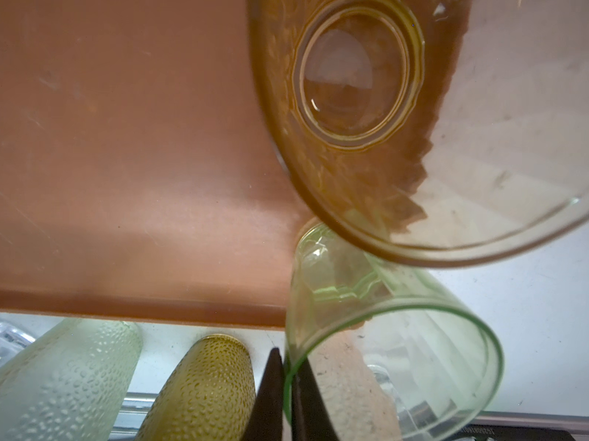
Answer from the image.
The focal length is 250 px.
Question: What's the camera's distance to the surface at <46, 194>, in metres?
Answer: 0.135

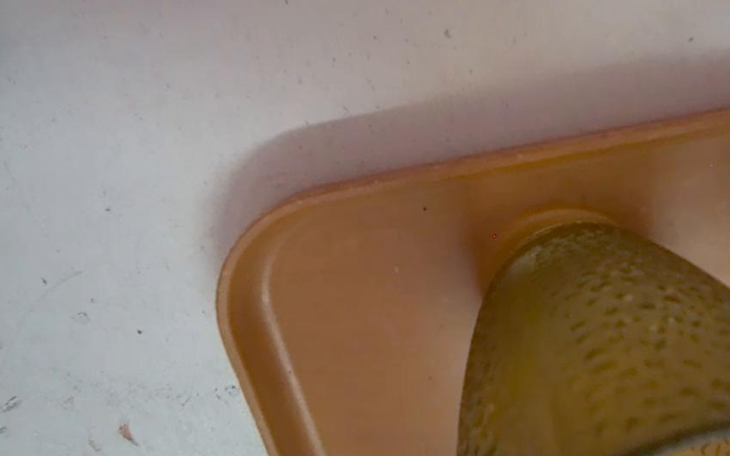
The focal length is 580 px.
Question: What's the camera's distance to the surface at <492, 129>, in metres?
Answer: 0.136

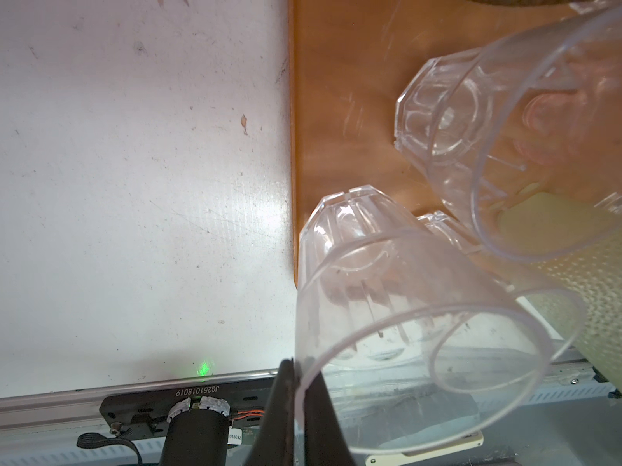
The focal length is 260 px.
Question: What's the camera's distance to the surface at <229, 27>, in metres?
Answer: 0.135

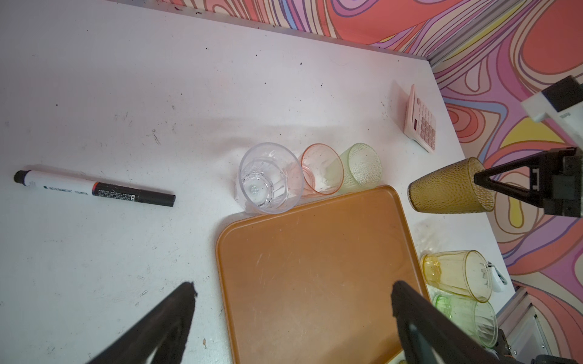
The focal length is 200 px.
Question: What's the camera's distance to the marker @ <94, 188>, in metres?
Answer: 0.231

